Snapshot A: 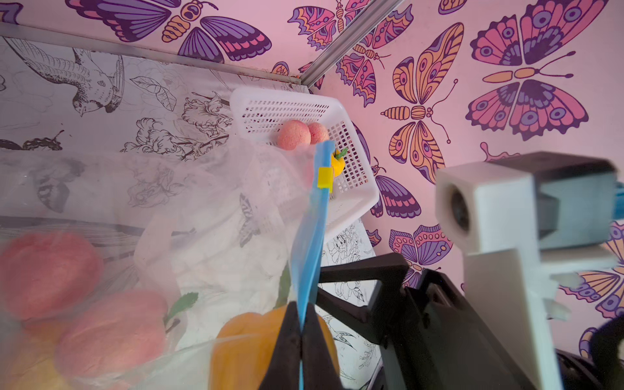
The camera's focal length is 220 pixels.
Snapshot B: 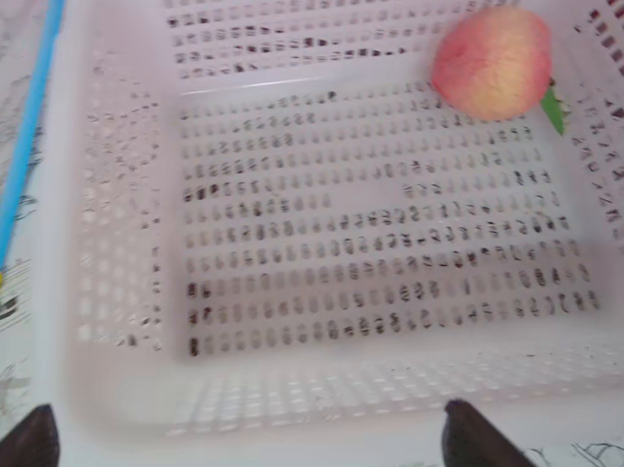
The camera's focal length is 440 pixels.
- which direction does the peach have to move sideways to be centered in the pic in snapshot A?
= right
